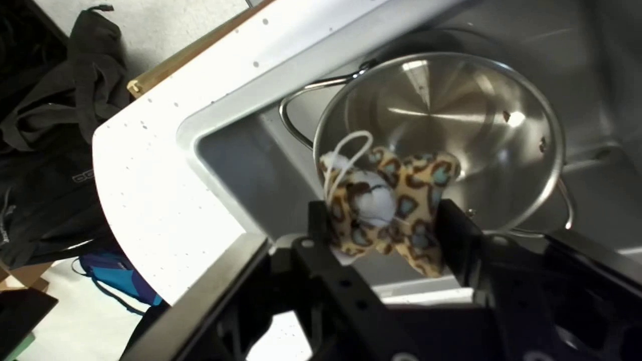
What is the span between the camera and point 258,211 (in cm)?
29.2

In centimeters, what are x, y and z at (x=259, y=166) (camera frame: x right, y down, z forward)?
(-4.9, -1.2, 29.6)

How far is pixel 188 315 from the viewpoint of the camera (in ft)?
0.296

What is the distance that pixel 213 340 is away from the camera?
0.295 feet

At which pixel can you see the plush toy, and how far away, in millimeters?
(409, 205), 151 millimeters

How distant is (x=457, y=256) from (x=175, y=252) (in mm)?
283

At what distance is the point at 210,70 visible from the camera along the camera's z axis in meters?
0.218

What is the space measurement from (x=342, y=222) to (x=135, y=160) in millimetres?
204

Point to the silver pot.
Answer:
(437,100)

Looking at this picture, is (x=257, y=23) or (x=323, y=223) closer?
(x=323, y=223)

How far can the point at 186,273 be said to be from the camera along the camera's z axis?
1.182 ft

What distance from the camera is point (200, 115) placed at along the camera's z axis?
0.239 meters

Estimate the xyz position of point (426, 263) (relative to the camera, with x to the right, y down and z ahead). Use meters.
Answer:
(0.043, 0.034, 0.150)

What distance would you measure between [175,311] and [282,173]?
0.750 feet

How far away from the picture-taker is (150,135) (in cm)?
26.4

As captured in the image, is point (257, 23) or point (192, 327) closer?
point (192, 327)

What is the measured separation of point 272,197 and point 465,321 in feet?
0.740

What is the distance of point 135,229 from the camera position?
340mm

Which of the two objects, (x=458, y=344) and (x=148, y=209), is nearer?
(x=458, y=344)
